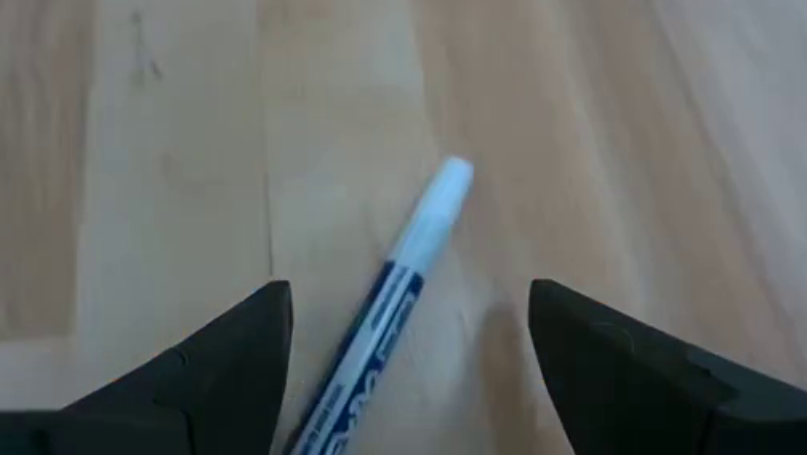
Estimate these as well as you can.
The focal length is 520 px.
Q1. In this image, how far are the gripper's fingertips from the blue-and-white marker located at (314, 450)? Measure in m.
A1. approximately 0.035 m

